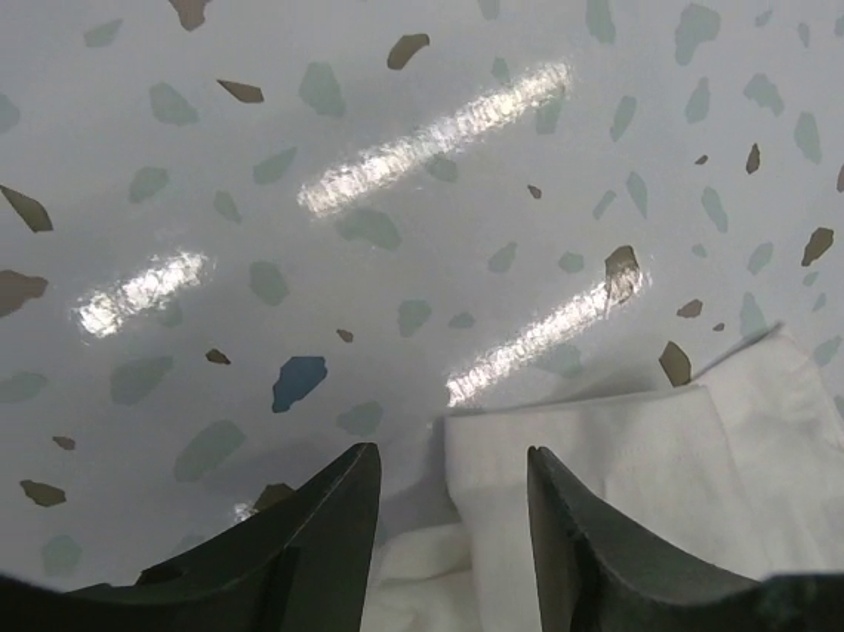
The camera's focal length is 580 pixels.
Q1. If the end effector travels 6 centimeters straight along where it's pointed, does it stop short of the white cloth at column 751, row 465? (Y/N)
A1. N

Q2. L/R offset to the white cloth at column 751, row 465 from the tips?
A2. Right: 0.117 meters

